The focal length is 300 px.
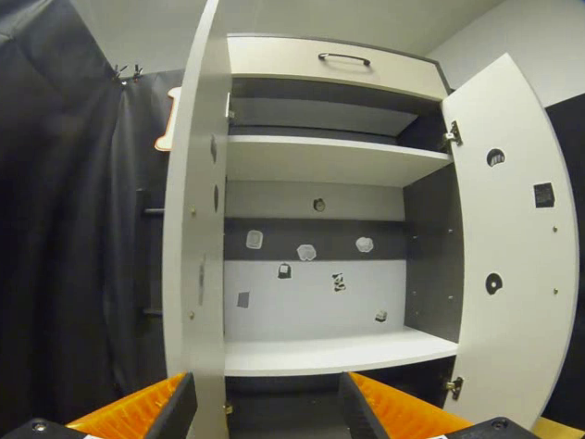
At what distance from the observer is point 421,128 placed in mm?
680

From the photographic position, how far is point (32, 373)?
1.399 feet

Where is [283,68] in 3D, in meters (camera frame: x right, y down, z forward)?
(-0.010, -0.309, 0.470)

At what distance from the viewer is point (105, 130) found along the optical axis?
31.44 inches

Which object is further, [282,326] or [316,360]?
[282,326]

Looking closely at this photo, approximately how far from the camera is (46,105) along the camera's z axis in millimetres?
558

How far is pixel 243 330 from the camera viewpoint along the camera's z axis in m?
0.73

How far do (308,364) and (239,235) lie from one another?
0.41 meters

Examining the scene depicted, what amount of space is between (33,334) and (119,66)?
1.21 m

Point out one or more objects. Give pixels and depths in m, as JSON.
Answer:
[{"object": "white shoe cabinet", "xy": [325, 62], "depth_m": 0.490}]

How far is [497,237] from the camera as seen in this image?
1.424 ft

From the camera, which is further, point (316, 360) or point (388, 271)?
point (388, 271)

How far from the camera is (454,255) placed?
1.886 feet

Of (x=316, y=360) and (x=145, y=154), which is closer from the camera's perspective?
(x=316, y=360)

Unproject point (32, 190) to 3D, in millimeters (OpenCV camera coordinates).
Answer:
(-669, -111, 550)

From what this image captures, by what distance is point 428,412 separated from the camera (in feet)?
0.29

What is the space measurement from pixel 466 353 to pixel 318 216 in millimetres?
527

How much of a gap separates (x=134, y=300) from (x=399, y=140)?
939 millimetres
